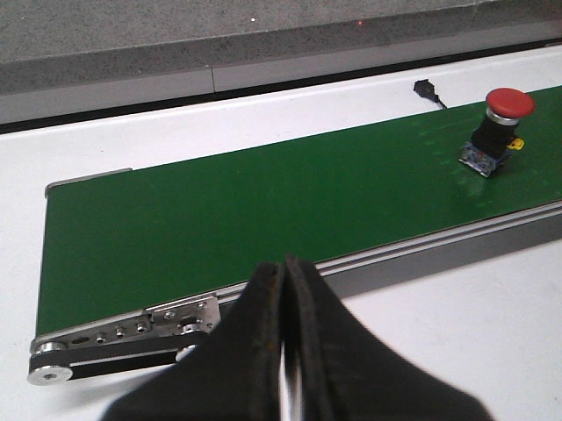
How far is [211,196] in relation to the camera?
1.285 feet

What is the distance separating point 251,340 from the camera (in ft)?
0.251

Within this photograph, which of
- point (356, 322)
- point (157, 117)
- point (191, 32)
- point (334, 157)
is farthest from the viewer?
point (157, 117)

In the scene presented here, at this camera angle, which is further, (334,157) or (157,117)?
(157,117)

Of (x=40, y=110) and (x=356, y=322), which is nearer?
(x=356, y=322)

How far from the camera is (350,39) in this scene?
0.578 meters

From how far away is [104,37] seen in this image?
52.5 cm

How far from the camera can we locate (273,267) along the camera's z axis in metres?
0.111

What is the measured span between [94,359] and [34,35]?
41.9 cm

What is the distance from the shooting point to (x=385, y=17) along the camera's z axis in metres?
0.567

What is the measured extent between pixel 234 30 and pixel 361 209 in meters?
0.297

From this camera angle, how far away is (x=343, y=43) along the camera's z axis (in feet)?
1.906

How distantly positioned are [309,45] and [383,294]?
339 millimetres

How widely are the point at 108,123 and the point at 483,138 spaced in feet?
1.464

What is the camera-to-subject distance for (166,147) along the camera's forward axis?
53.5 cm

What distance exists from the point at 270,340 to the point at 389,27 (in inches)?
22.78

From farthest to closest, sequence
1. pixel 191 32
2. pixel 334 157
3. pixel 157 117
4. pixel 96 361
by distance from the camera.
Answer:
pixel 157 117, pixel 191 32, pixel 334 157, pixel 96 361

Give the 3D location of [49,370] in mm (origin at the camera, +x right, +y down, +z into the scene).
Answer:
(-153, 119, 287)

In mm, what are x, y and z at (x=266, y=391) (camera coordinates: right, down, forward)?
(-2, 28, 61)

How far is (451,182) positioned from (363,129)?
0.106m

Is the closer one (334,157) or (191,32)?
(334,157)

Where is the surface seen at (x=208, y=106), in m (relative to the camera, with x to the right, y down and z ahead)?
(-0.100, -0.116, 0.591)

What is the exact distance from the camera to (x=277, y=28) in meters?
0.542
